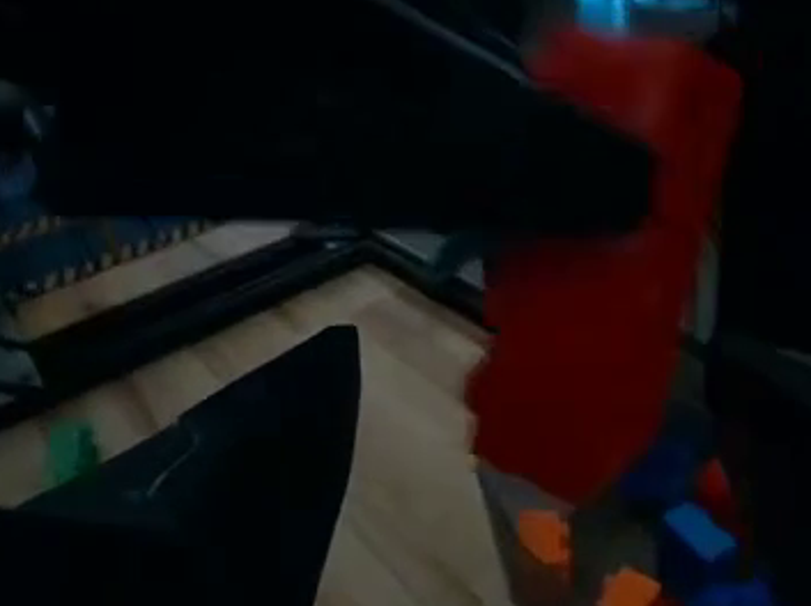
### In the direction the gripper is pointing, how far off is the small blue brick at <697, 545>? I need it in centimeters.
Roughly 17.9 centimeters

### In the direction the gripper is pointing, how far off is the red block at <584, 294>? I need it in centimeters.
Roughly 0.8 centimeters

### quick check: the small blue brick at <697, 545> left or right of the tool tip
Right

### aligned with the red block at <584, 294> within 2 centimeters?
Yes

